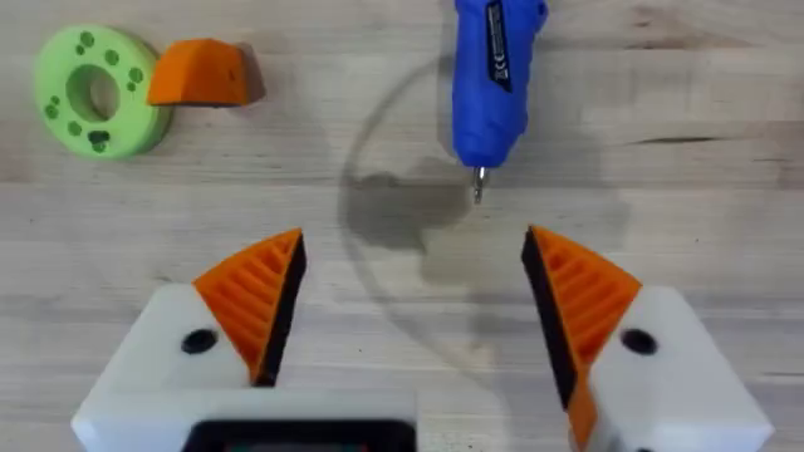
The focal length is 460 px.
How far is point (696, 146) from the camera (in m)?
0.311
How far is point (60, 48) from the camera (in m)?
0.305
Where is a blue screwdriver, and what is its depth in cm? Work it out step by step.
Pixel: (500, 24)
Endpoints: (452, 100), (526, 102)
Apparent span = √((526 − 452)² + (102 − 100)²) = 74 px
Actual span ≈ 4.4 cm
Distance from the camera = focal length × actual span / apparent span = 460 × 4.4 / 74 = 27.4 cm
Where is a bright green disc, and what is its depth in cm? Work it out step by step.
Pixel: (88, 49)
Endpoints: (103, 26), (103, 157)
Apparent span = 157 − 26 = 131 px
Actual span ≈ 8.6 cm
Distance from the camera = focal length × actual span / apparent span = 460 × 8.6 / 131 = 30.2 cm
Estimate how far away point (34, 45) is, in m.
0.326
